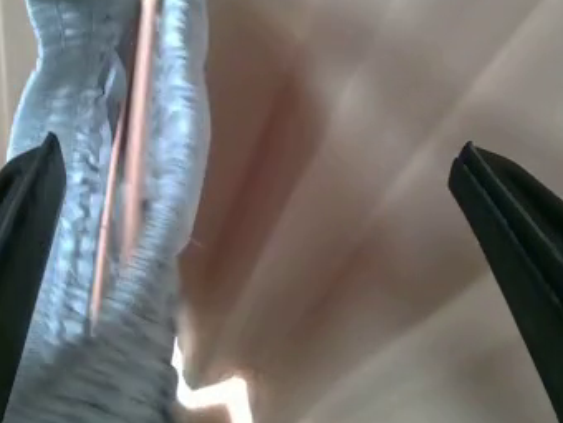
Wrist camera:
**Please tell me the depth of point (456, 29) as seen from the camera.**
35.8 centimetres

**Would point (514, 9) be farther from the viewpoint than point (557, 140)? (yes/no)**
no

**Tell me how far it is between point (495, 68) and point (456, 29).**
3.6 centimetres

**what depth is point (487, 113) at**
38.6 centimetres

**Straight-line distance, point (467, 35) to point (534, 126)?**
7.8 centimetres

